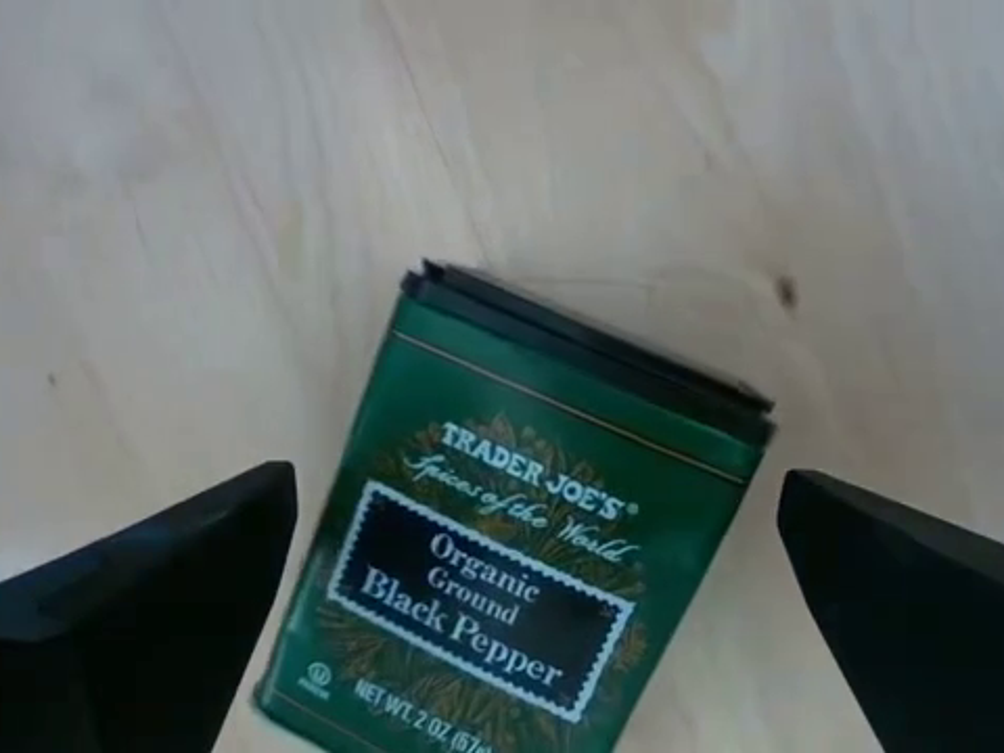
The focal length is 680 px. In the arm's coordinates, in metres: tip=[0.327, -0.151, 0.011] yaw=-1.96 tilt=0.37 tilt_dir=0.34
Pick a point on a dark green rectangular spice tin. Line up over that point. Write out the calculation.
Dark green rectangular spice tin: at (521, 555)
Where the gripper would land: (539, 502)
Offset right in the image ~ 0.000 m
Offset up in the image ~ -0.004 m
Image right, in the arm's axes = (cos(yaw), sin(yaw)) = (cos(-1.96), sin(-1.96)) = (-0.379, -0.925)
Image up, in the arm's axes = (-sin(yaw), cos(yaw)) = (0.925, -0.379)
Move = offset right * image right + offset up * image up = 0.000 * (-0.379, -0.925) + (-0.004) * (0.925, -0.379) = (-0.004, 0.002) m
Target = tip + move = (0.327, -0.151) + (-0.004, 0.002) = (0.323, -0.149) m
Length of the move = sqrt((-0.004)**2 + 0.002**2) = 0.004 m
Lined up before the move (within 0.02 m)? 0.004 < 0.02, so yes
